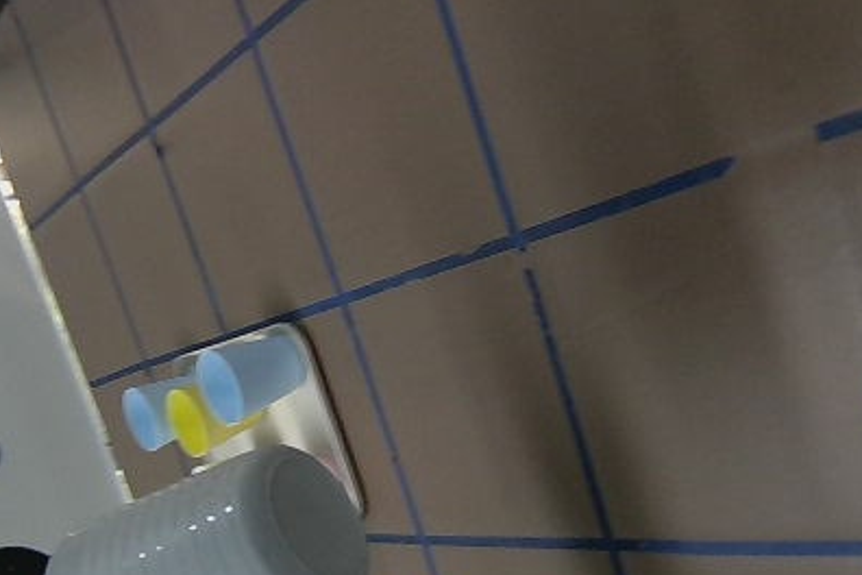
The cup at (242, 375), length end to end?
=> 10.5 cm.
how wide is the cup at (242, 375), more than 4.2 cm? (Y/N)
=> Y.
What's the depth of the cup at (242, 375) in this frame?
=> 95.9 cm.
